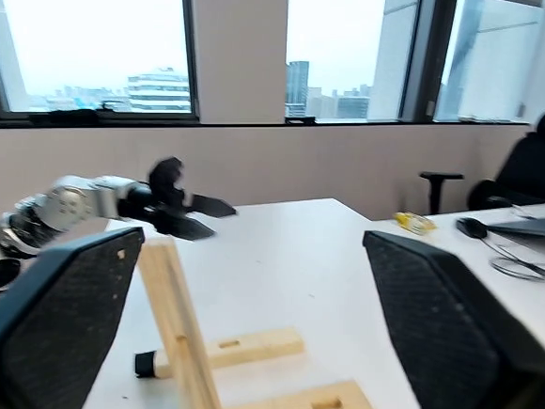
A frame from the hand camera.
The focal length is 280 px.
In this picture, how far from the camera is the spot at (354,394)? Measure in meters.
approx. 0.329 m

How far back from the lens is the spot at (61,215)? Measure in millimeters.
approx. 403 mm

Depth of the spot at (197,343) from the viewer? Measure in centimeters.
approx. 24.3 cm

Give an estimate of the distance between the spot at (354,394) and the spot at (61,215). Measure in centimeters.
approx. 45.6 cm

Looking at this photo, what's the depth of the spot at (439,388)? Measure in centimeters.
approx. 6.1 cm

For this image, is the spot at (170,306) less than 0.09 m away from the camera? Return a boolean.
false

